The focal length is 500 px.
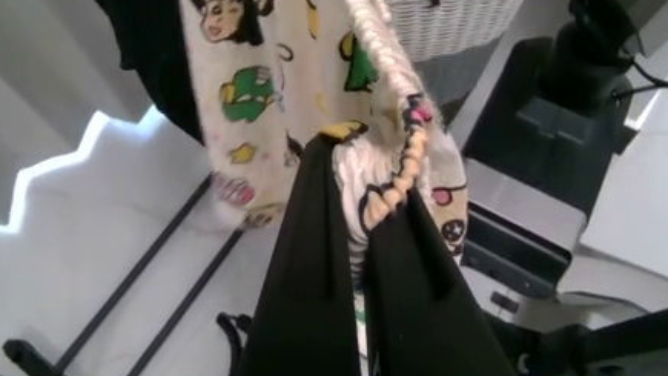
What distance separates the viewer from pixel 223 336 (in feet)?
3.214

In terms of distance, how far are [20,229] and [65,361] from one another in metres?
0.337

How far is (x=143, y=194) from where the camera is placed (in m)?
1.137

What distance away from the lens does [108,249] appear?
3.534 ft

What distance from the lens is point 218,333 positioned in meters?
0.981

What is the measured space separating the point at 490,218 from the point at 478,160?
74mm

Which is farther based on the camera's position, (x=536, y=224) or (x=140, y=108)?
(x=140, y=108)

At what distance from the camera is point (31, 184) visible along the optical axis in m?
1.127

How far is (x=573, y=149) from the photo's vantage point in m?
0.587

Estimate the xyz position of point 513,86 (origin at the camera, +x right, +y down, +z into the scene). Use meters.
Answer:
(0.219, -0.125, 0.621)

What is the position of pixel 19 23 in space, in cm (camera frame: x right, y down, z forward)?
(-61.1, -31.9, 91.2)

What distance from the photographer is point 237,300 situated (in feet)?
3.323

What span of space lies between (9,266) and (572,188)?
1100mm

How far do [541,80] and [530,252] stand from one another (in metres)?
0.218

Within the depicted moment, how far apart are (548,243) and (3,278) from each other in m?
1.075

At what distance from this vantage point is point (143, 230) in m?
1.095

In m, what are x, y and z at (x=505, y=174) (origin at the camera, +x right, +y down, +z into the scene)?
(0.192, -0.016, 0.573)

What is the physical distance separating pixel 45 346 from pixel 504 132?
0.948m

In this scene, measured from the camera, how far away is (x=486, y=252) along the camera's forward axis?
0.544 meters

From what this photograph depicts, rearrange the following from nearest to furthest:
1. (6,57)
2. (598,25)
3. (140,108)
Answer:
(598,25), (6,57), (140,108)

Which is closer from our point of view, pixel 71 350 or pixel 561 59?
pixel 561 59

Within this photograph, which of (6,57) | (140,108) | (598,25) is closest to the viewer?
(598,25)

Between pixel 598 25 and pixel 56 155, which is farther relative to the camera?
pixel 56 155
